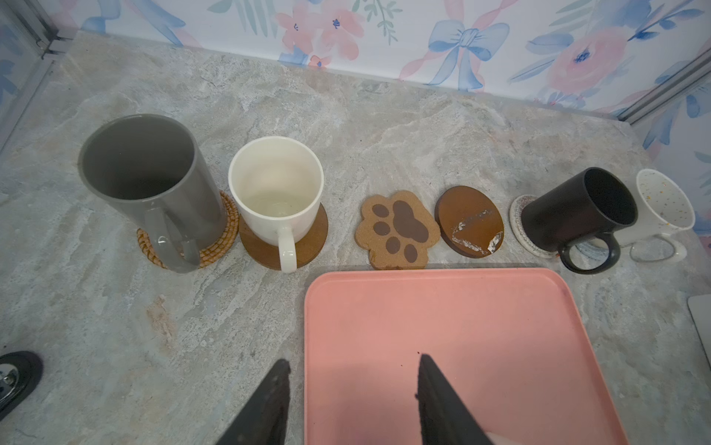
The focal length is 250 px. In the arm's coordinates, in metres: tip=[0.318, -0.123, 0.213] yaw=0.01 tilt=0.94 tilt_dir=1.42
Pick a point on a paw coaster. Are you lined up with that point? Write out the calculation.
Paw coaster: pixel (398, 228)
Where the gripper would land, going straight down: (314, 359)
Error right in the image ≈ 0.105 m
Error up in the image ≈ 0.148 m
Image right, in the arm's axes = (cos(yaw), sin(yaw)) = (cos(0.01), sin(0.01)) = (1.000, 0.010)
Image up, in the arm's axes = (-sin(yaw), cos(yaw)) = (-0.010, 1.000)
Move = error right × image right + error up × image up = 0.105 × (1.000, 0.010) + 0.148 × (-0.010, 1.000) = (0.104, 0.149) m
New position = tip + move = (0.318, -0.123) + (0.104, 0.149) = (0.422, 0.026) m
Length of the move = √(0.104² + 0.149²) = 0.182 m
Lined up (within 0.02 m)? 0.182 ≥ 0.02, so no
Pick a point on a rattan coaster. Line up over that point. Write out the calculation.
Rattan coaster: pixel (223, 238)
Where the gripper would land, going straight down: (314, 359)
Error right in the image ≈ -0.112 m
Error up in the image ≈ 0.119 m
Image right, in the arm's axes = (cos(yaw), sin(yaw)) = (cos(0.01), sin(0.01)) = (1.000, 0.010)
Image up, in the arm's axes = (-sin(yaw), cos(yaw)) = (-0.010, 1.000)
Move = error right × image right + error up × image up = -0.112 × (1.000, 0.010) + 0.119 × (-0.010, 1.000) = (-0.113, 0.118) m
New position = tip + move = (0.318, -0.123) + (-0.113, 0.118) = (0.205, -0.005) m
Length of the move = √((-0.113)² + 0.118²) = 0.163 m
Already lined up (within 0.02 m)? 0.163 ≥ 0.02, so no
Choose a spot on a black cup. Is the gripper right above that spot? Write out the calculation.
Black cup: pixel (577, 207)
Where the gripper would land, going straight down: (314, 359)
Error right in the image ≈ 0.327 m
Error up in the image ≈ 0.164 m
Image right, in the arm's axes = (cos(yaw), sin(yaw)) = (cos(0.01), sin(0.01)) = (1.000, 0.010)
Image up, in the arm's axes = (-sin(yaw), cos(yaw)) = (-0.010, 1.000)
Move = error right × image right + error up × image up = 0.327 × (1.000, 0.010) + 0.164 × (-0.010, 1.000) = (0.325, 0.167) m
New position = tip + move = (0.318, -0.123) + (0.325, 0.167) = (0.643, 0.044) m
Length of the move = √(0.325² + 0.167²) = 0.365 m
Lined up (within 0.02 m)? 0.365 ≥ 0.02, so no
